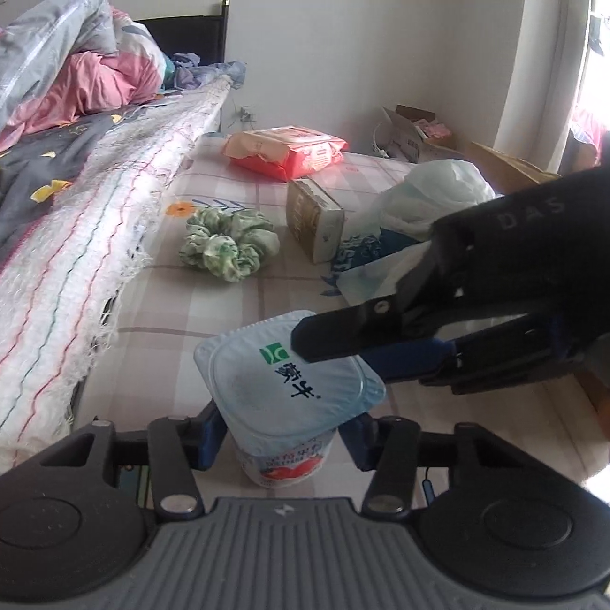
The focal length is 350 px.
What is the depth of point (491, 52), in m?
1.14
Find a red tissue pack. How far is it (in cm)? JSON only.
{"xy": [284, 150], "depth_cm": 42.8}
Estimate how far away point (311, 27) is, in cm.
137.6
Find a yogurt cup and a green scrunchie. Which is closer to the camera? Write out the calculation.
Yogurt cup: at (286, 404), depth ≈ 11.7 cm
Green scrunchie: at (228, 247), depth ≈ 25.5 cm
Compare the depths: 11.7 < 25.5
Closer to the camera: yogurt cup
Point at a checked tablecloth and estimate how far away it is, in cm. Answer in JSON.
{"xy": [233, 301], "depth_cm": 25.7}
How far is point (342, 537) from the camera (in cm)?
5.2
